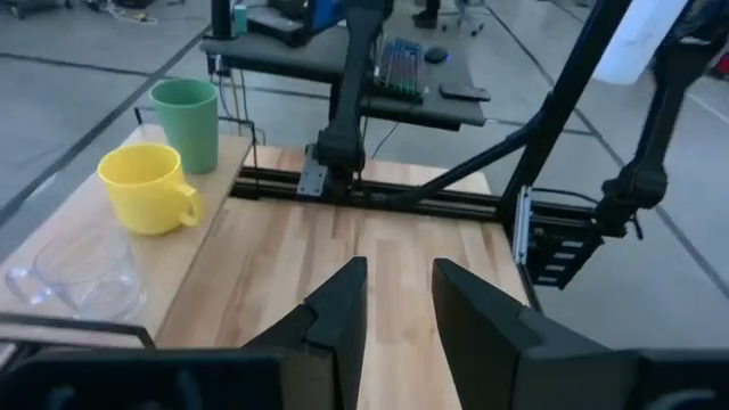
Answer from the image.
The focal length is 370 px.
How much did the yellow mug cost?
Can't tell from the photo.

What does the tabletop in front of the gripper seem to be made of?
It seems to be made of wood.

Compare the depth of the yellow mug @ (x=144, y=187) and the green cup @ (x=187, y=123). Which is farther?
The green cup.

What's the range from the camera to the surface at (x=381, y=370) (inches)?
21.2 in.

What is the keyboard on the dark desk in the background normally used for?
It is normally used for typing on a computer.

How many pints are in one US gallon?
8 pints

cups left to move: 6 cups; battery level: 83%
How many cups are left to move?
There are 6 cups left to move.

